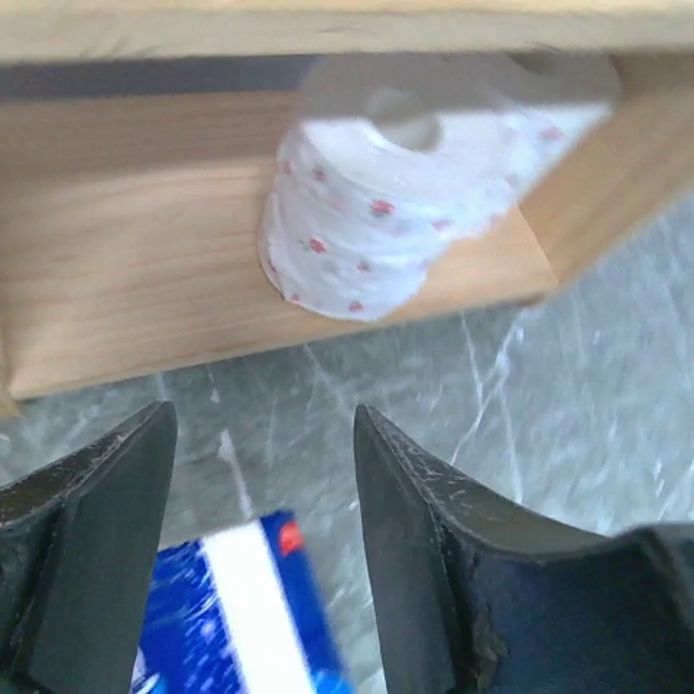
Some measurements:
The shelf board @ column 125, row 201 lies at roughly 356 mm from the camera.
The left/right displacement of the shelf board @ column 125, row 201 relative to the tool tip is 106 mm to the left.
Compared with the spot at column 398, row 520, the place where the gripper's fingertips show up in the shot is higher.
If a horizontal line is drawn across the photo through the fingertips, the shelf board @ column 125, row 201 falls above it.
